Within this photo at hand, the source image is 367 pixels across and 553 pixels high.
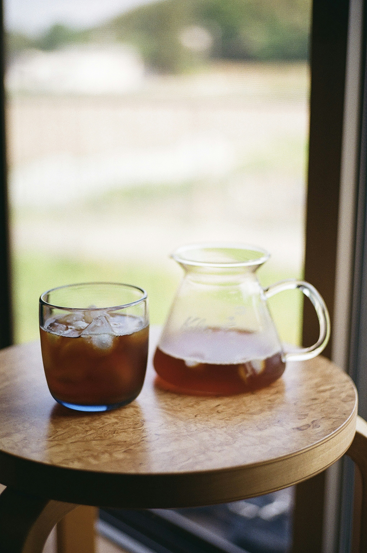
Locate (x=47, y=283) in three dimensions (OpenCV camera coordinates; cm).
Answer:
(-66, 3, 254)

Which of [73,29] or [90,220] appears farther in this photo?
[90,220]

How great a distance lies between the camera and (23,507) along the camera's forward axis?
494 mm

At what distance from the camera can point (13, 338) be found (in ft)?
5.31

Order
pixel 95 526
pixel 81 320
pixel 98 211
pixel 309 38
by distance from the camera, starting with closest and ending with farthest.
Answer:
pixel 81 320 → pixel 309 38 → pixel 95 526 → pixel 98 211

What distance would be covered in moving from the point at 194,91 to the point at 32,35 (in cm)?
71

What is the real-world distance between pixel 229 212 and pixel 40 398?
183 cm

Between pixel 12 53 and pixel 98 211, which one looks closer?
pixel 12 53

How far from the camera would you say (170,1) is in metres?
1.94

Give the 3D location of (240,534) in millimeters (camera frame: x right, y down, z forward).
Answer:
(137, 618, 1254)

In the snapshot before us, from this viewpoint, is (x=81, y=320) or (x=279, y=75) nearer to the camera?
(x=81, y=320)

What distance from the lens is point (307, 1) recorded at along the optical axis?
1.80m

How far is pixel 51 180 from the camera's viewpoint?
90.0 inches

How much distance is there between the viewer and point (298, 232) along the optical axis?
2342 mm

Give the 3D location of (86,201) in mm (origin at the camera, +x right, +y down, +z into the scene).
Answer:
(-449, -350, 2434)

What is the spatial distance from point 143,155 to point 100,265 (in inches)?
22.7

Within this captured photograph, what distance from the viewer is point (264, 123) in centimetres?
218

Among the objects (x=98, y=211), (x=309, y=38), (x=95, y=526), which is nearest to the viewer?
(x=309, y=38)

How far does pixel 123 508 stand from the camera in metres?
0.45

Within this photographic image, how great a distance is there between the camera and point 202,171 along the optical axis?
2383 mm

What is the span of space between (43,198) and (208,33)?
38.2 inches

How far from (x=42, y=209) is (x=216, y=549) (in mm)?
1714

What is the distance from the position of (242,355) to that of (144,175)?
6.30 feet
